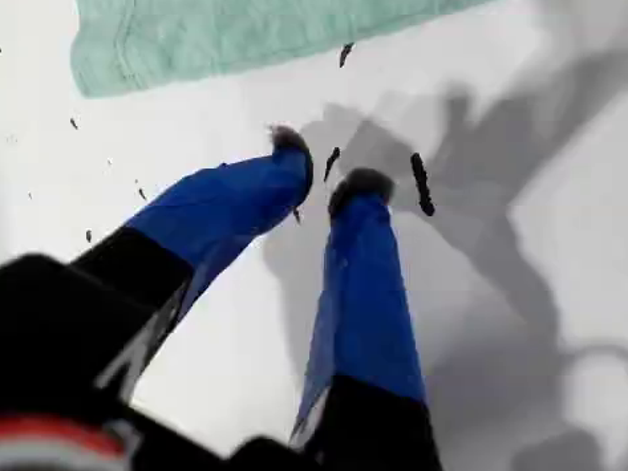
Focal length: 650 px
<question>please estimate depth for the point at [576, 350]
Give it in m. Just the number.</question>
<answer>0.160</answer>
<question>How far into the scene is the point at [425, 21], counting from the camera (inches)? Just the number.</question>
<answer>6.1</answer>
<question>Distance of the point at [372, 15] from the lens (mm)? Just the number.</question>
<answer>161</answer>
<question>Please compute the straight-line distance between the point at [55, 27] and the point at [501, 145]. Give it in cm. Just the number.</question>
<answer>15.6</answer>
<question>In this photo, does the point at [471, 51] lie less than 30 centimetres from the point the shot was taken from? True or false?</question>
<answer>true</answer>
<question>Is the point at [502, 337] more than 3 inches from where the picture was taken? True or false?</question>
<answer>true</answer>
